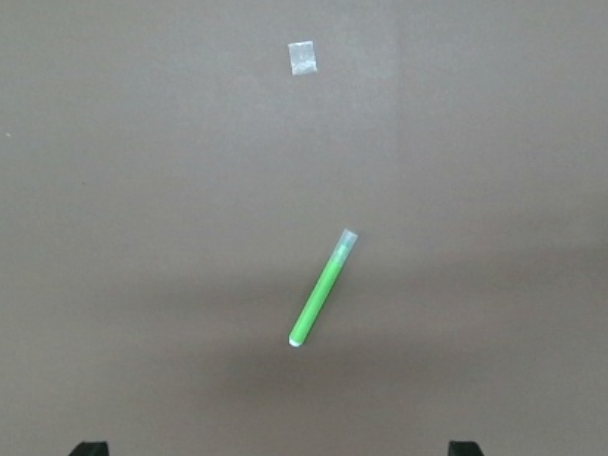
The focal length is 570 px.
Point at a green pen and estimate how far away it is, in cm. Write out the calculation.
Location: (332, 269)
Edges: (292, 346), (352, 232)
Apparent size = √((352 − 292)² + (346 − 232)²) = 129 px
Physical size ≈ 13.2 cm
Depth = focal length × physical size / apparent size = 570 × 13.2 / 129 = 58.3 cm
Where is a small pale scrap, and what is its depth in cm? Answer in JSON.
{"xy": [300, 50], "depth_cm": 55.3}
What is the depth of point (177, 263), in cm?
58.5
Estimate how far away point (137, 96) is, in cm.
56.0
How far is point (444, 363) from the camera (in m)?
0.599
